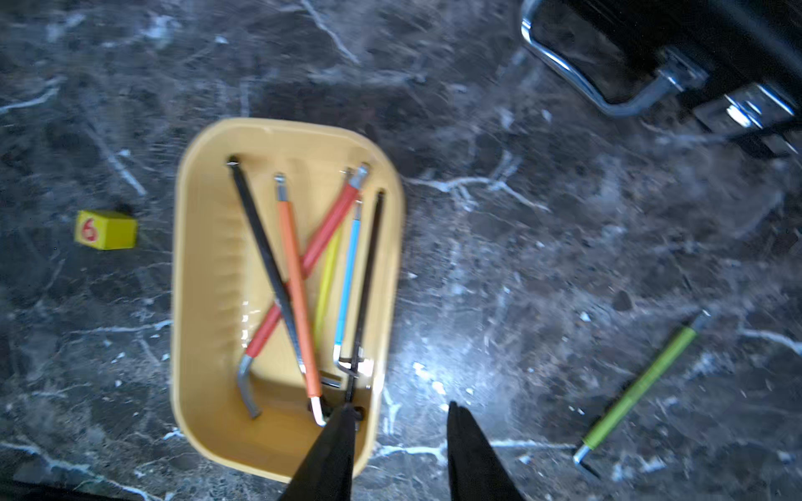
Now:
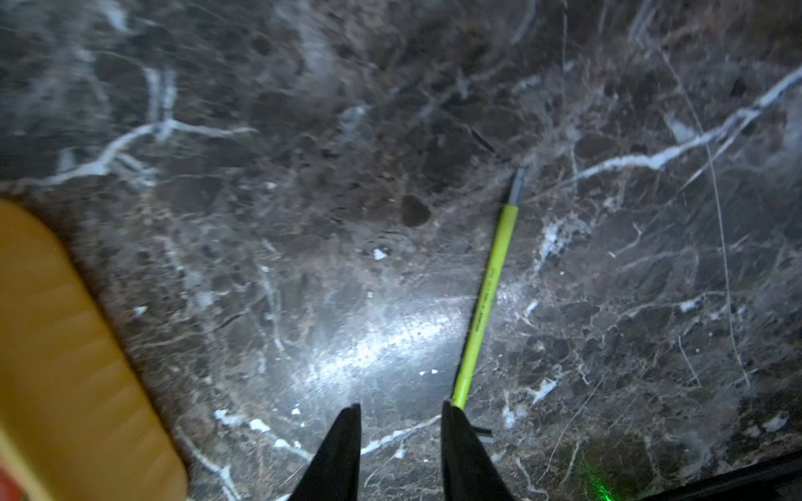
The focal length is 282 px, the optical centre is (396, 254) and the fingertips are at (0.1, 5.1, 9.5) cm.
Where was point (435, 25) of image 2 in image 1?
[688, 206]
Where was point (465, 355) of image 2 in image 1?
[609, 411]
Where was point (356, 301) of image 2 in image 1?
[553, 338]
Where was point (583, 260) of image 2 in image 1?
[721, 387]
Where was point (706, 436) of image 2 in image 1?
out of view
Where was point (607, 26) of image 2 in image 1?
[796, 254]
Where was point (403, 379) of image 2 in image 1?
[555, 406]
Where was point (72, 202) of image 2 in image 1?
[413, 196]
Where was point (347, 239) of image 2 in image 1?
[569, 298]
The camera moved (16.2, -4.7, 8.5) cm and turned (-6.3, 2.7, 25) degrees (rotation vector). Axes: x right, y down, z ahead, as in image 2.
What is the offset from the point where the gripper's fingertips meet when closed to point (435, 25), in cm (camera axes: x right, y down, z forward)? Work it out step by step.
In image 1: (688, 206)
Lens distortion: small
With the camera's turn undone = (688, 206) rotated by (6.3, -2.7, -25) degrees = (622, 59)
Shift in x = 622 − 435 = 187 px
Pixels from centre = 622 − 396 = 226 px
Depth = (focal length × move right − pixels from centre × move ahead) / shift = (282 × 16.2 − 226 × 8.5) / 187 = (4568.4 − 1921) / 187 = 2647.4 / 187 = 14.2 cm
Right of the camera ≈ 2.0 cm
Down from the camera ≈ -10.8 cm
From the fingertips = (right, down, depth) − fingertips = (2.0, -10.8, 14.2) − (0.1, 5.1, 9.5) = (1.9, -15.9, 4.7) cm
Would the fingertips close on that exact spot? no
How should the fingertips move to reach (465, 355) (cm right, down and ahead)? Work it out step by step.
In image 1: (609, 411)
Lens distortion: small
With the camera's turn undone = (609, 411) rotated by (6.3, -2.7, -25) degrees = (619, 276)
Shift in x = 619 − 465 = 154 px
Pixels from centre = 619 − 396 = 223 px
Depth = (focal length × move right − pixels from centre × move ahead) / shift = (282 × 16.2 − 223 × 8.5) / 154 = (4568.4 − 1895.5) / 154 = 2672.9 / 154 = 17.4 cm
Right of the camera ≈ 4.2 cm
Down from the camera ≈ 5.8 cm
From the fingertips = (right, down, depth) − fingertips = (4.2, 5.8, 17.4) − (0.1, 5.1, 9.5) = (4.1, 0.7, 7.9) cm
Would the fingertips close on that exact spot? no
